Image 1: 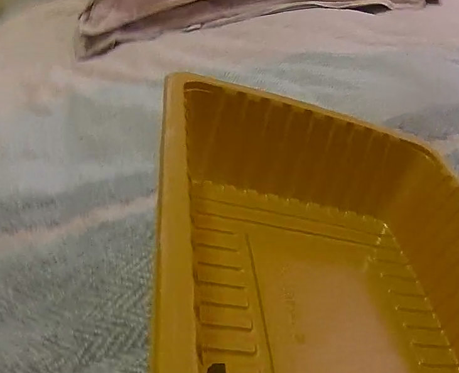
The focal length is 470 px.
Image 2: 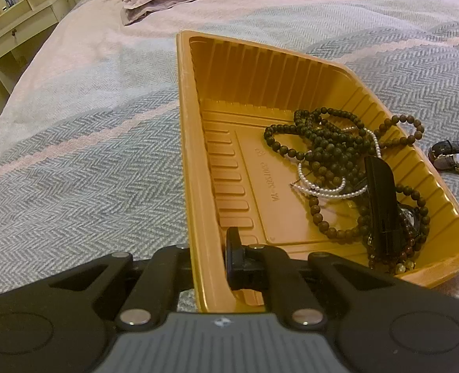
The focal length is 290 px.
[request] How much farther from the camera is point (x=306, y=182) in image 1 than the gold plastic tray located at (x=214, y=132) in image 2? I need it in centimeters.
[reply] 5.4 centimetres.
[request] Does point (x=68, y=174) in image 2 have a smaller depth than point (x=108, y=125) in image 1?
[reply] Yep.
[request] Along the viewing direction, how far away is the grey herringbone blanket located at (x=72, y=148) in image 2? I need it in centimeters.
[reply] About 38.4 centimetres.
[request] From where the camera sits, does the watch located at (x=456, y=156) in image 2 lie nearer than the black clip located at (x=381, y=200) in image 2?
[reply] Nope.
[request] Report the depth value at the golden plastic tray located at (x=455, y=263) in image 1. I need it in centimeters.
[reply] About 25.0 centimetres.
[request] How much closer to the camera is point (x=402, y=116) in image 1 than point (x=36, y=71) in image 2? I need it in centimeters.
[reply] 19.6 centimetres.
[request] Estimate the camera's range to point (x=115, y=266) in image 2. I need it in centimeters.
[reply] About 8.2 centimetres.
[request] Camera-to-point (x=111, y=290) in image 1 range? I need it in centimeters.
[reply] About 31.9 centimetres.
